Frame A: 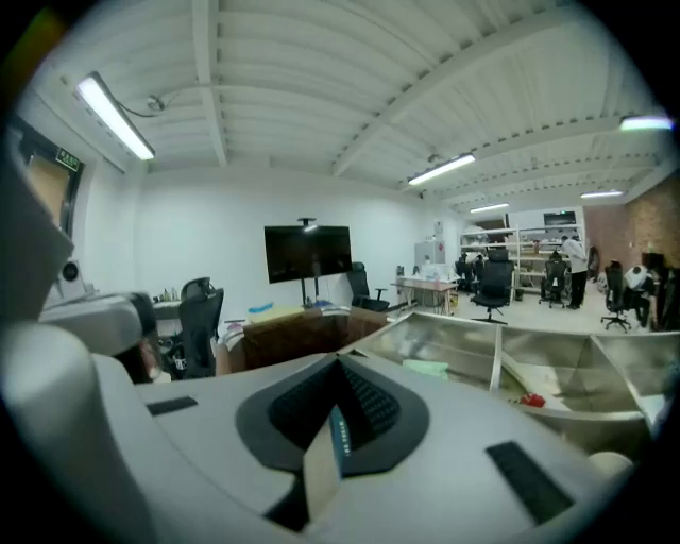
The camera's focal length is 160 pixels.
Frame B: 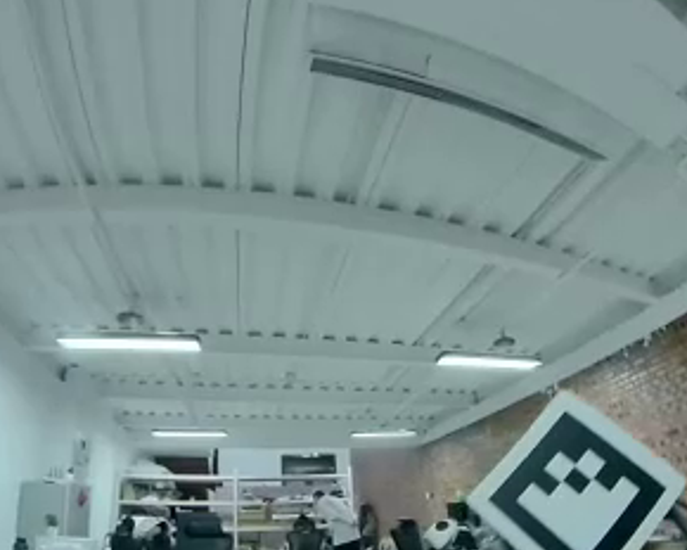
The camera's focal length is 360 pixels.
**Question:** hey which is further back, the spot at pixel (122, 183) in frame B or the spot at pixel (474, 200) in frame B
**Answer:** the spot at pixel (474, 200) in frame B

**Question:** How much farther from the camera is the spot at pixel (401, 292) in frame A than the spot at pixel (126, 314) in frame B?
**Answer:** 1.3 m

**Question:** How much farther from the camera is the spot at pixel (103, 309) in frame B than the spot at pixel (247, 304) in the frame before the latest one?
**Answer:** 0.6 m

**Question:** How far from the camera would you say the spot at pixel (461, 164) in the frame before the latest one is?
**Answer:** about 1.7 m

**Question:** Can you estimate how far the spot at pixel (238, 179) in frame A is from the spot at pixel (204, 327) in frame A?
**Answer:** about 2.4 m

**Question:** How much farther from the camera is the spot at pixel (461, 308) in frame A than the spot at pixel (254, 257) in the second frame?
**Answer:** 0.6 m

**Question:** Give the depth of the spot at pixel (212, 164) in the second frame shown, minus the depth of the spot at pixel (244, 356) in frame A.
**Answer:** 1.6 m

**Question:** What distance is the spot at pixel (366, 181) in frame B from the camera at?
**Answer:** about 2.2 m

